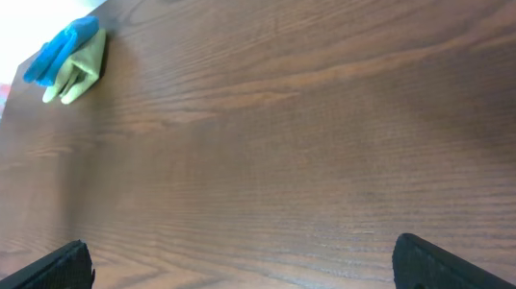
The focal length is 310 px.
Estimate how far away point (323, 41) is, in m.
0.307
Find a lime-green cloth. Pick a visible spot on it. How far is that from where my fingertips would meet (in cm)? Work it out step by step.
Where the fingertips would meet: at (234, 262), depth: about 9.5 cm
Lime-green cloth: at (78, 72), depth: about 57.2 cm
Ahead = object depth - fingertip depth = 57.2 - 9.5 = 47.7 cm
Right of the fingertips: about -28.8 cm
Down from the fingertips: about -17.4 cm
Straight-line distance = sqrt(ahead^2 + right^2 + down^2) = sqrt(47.7^2 + (-28.8)^2 + (-17.4)^2) = 58.4 cm
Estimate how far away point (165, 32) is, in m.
0.490
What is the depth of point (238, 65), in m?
0.370
